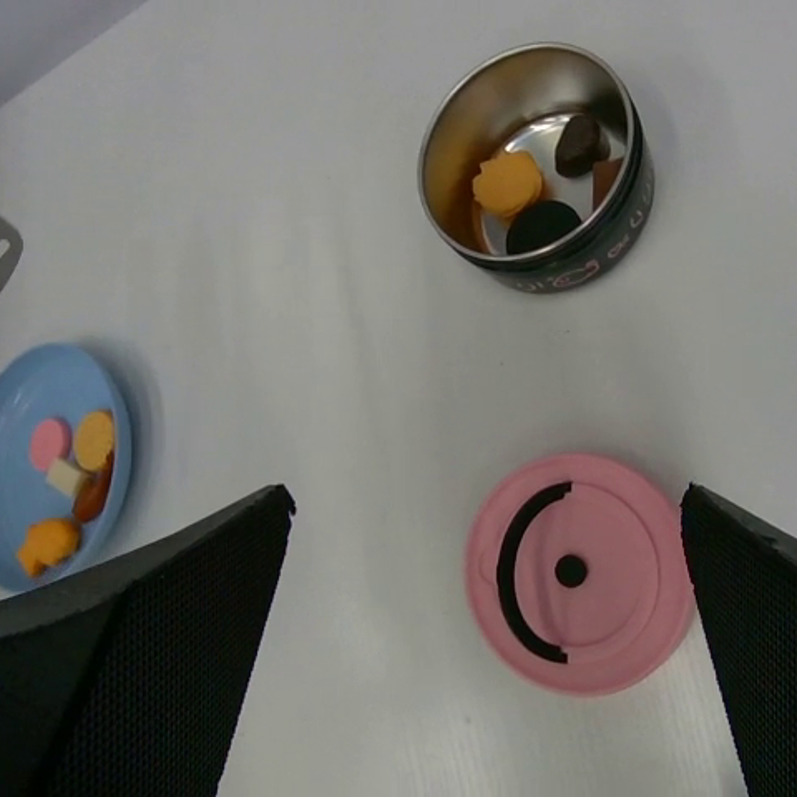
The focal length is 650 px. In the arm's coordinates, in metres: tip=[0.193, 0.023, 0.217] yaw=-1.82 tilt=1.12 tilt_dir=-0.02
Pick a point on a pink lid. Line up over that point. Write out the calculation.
Pink lid: at (580, 593)
Where the gripper would land: (646, 516)
Offset right in the image ≈ -0.036 m
Offset up in the image ≈ -0.038 m
Image right, in the arm's axes = (cos(yaw), sin(yaw)) = (cos(-1.82), sin(-1.82)) = (-0.247, -0.969)
Image up, in the arm's axes = (-sin(yaw), cos(yaw)) = (0.969, -0.247)
Move = offset right × image right + offset up × image up = -0.036 × (-0.247, -0.969) + (-0.038) × (0.969, -0.247) = (-0.028, 0.044) m
Target = tip + move = (0.193, 0.023) + (-0.028, 0.044) = (0.165, 0.067) m
Length of the move = √((-0.028)² + 0.044²) = 0.052 m
Lined up before the move (within 0.02 m)? 0.052 ≥ 0.02, so no
